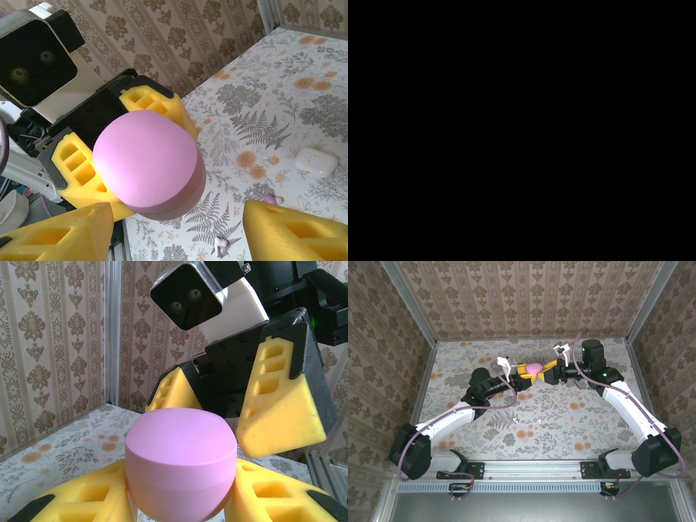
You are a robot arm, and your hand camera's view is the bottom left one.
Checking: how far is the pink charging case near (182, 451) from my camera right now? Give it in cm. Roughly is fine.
Roughly 6 cm.
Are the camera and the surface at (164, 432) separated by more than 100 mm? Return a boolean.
False
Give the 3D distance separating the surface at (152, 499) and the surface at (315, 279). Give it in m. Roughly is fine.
Estimated: 0.22 m.
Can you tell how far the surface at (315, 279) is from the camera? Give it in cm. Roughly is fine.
The camera is 18 cm from the surface at (315, 279).
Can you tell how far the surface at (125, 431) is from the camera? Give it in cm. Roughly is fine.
Approximately 66 cm.
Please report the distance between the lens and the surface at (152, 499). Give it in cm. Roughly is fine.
It's 6 cm away.
